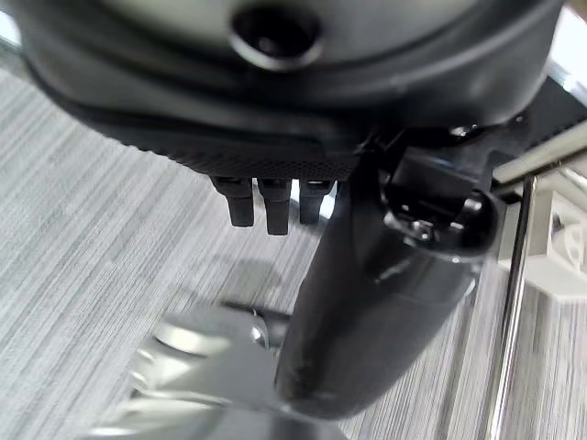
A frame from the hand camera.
<question>How much is the distance from the surface at column 220, row 85 to the surface at column 117, row 378 in inches?</question>
<answer>25.6</answer>
<question>Out of the surface at column 220, row 85 and the surface at column 155, row 226, which one is the farther away?</question>
<answer>surface at column 155, row 226</answer>
<question>Is the surface at column 559, row 159 or the surface at column 448, row 66 the nearer one?</question>
<answer>surface at column 448, row 66</answer>
<question>If I drew a straight line from the surface at column 448, row 66 to the surface at column 155, row 226, how long would it be in inches?</question>
<answer>25.5</answer>
<question>Is distance camera to the surface at column 117, row 378 smaller than 13 inches?</question>
<answer>no</answer>
<question>From the camera's point of view, is the surface at column 464, row 328 or the surface at column 41, row 375 farther away?</question>
<answer>surface at column 464, row 328</answer>
